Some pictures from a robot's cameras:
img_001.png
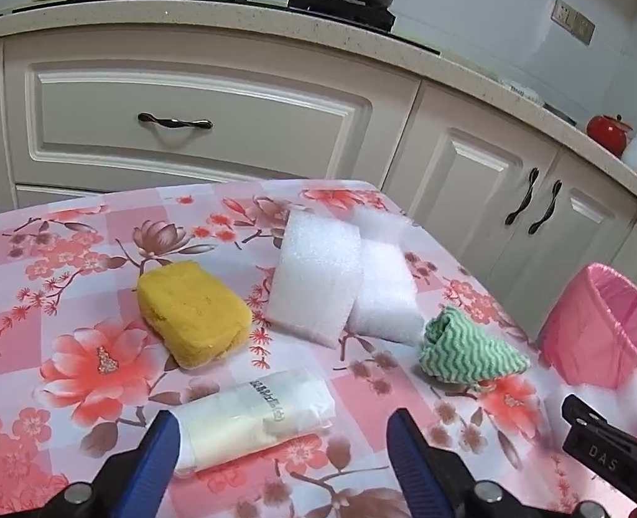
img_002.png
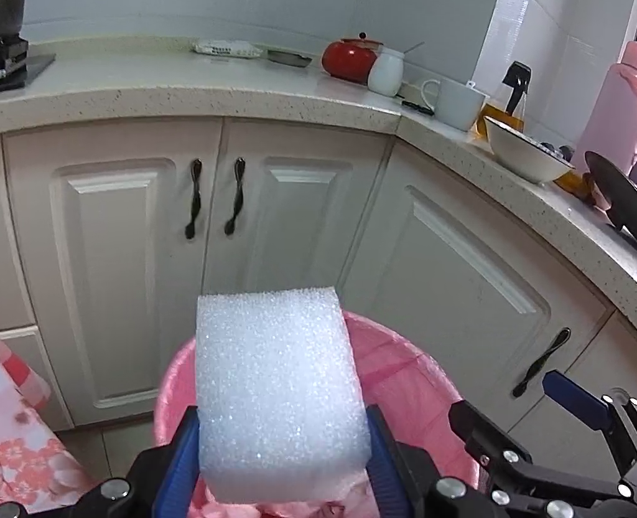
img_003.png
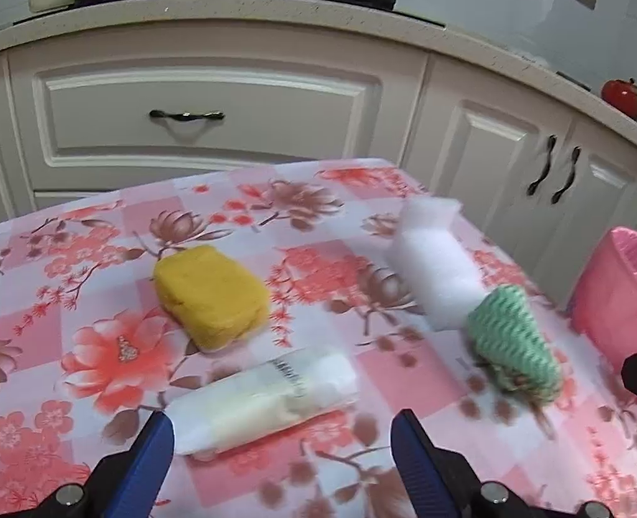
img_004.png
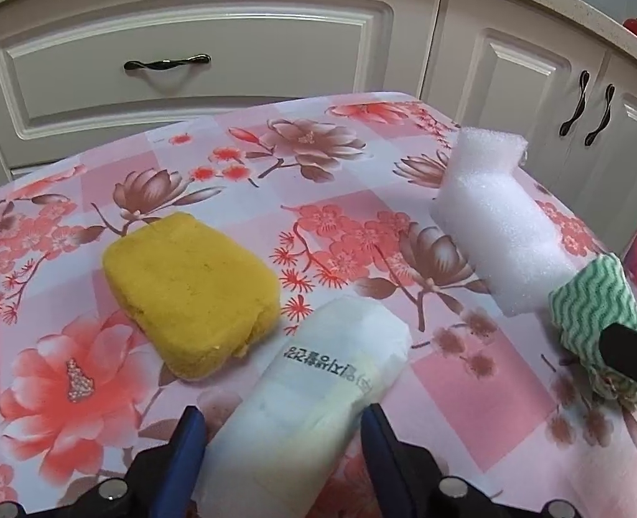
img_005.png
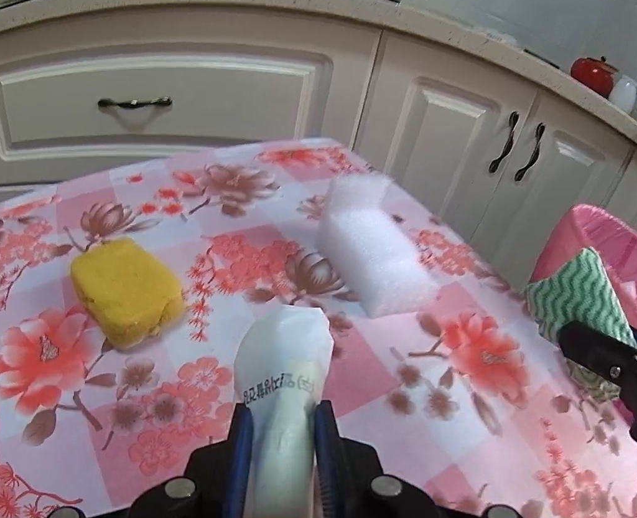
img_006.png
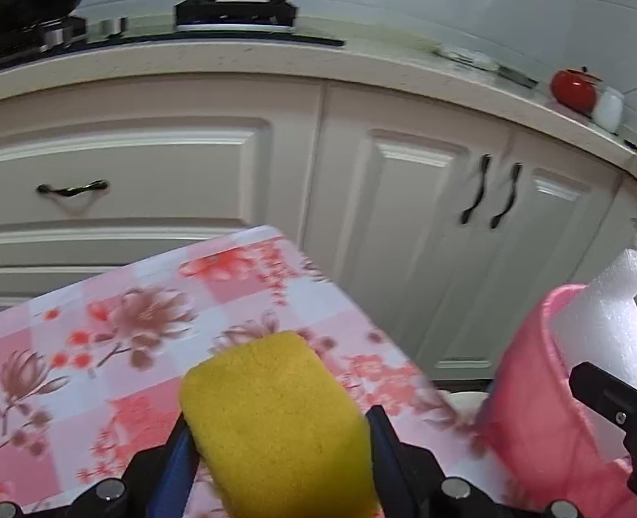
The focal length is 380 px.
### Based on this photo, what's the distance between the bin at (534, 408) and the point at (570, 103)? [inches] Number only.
35.8

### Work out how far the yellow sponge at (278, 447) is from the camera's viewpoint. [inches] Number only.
3.7

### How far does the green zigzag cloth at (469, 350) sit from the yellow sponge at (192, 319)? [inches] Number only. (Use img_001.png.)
6.9

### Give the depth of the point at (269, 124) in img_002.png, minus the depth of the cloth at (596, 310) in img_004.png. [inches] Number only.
14.9

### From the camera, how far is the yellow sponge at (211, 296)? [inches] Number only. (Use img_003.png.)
8.2

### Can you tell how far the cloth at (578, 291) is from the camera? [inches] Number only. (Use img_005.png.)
6.1

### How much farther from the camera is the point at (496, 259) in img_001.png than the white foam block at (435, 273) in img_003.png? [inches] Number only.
19.1

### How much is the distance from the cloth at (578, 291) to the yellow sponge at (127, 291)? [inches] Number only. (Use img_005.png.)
9.2

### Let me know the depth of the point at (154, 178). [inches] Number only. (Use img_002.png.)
19.1

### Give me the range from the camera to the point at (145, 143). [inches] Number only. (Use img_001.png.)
23.7

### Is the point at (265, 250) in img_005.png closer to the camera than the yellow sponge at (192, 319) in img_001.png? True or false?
false

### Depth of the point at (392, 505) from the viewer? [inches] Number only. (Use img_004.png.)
3.1

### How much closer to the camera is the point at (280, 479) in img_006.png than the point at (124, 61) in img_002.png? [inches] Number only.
19.0

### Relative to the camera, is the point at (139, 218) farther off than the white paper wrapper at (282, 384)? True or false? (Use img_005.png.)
true

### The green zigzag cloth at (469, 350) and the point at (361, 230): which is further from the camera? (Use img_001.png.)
point at (361, 230)

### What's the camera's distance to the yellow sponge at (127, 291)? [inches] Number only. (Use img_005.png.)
7.5

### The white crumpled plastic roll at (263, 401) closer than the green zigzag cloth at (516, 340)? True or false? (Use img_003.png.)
true

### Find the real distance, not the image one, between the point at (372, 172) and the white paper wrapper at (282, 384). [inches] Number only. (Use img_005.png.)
13.9

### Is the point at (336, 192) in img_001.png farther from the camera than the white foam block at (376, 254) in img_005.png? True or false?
true

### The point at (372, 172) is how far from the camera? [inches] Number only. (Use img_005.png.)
17.0

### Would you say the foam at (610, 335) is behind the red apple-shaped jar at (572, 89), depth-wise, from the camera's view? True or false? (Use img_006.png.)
false

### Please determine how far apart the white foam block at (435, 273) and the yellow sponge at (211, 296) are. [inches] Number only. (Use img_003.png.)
6.1

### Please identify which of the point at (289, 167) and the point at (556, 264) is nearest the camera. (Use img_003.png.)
point at (289, 167)

